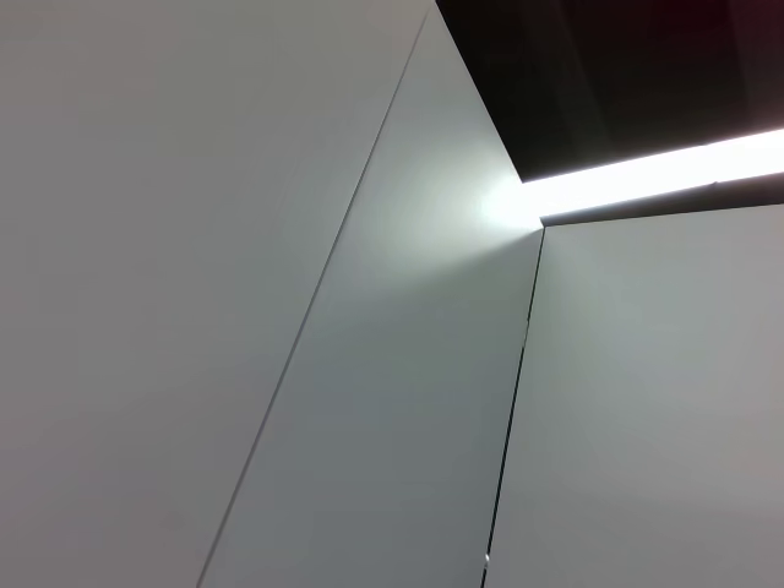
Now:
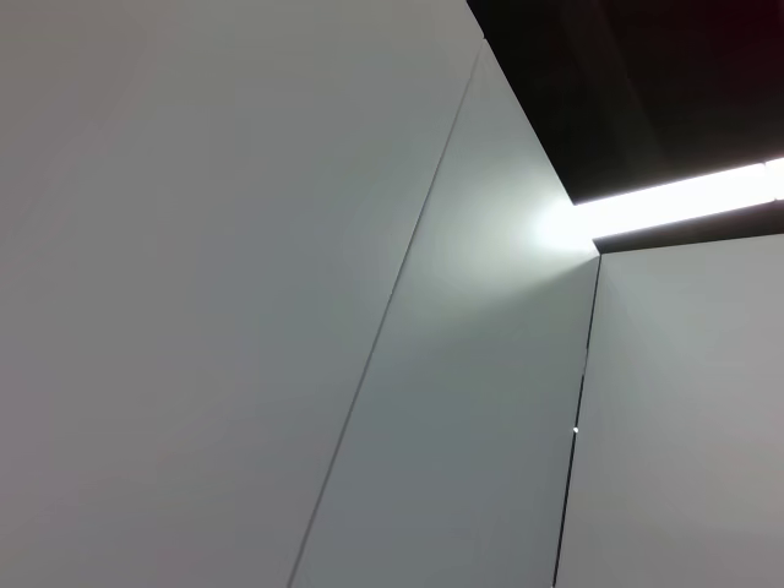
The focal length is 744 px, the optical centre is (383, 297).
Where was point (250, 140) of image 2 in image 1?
[181, 89]
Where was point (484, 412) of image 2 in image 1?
[423, 380]
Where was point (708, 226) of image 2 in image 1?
[650, 206]
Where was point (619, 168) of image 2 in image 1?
[566, 147]
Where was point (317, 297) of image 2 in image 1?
[251, 257]
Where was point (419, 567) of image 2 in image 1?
[352, 534]
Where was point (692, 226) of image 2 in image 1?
[635, 206]
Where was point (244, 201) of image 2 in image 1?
[173, 153]
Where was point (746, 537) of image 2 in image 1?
[674, 505]
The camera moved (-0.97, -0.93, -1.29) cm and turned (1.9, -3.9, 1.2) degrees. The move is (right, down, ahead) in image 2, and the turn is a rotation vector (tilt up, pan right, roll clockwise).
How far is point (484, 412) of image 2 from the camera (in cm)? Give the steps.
Same point in image 1: (423, 380)
Lens distortion: small
Without the rotation = (423, 380) rotated by (-1.9, 3.9, -1.2) degrees = (476, 404)
Parallax in x = 476 - 484 = -8 px, too small to triangulate
Depth ~ 77.9 cm
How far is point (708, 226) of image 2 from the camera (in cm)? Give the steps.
Same point in image 1: (650, 206)
Lens distortion: small
Without the rotation = (650, 206) rotated by (-1.9, 3.9, -1.2) degrees = (706, 223)
Parallax in y = 223 - 226 = -3 px, too small to triangulate
Depth ~ 258.4 cm
